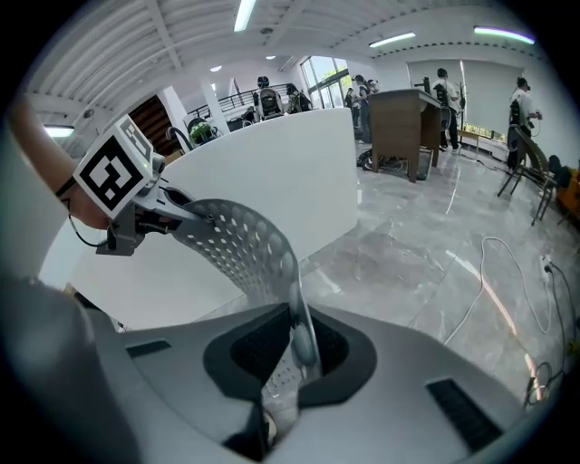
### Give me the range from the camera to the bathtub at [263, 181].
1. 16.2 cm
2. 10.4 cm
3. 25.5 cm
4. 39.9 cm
4

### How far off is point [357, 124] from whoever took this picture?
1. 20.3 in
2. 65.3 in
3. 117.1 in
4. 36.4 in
3

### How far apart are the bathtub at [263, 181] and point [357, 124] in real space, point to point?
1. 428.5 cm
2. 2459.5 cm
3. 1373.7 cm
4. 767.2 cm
1

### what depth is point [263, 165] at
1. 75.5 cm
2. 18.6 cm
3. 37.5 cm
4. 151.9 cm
3

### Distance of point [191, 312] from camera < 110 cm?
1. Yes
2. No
1

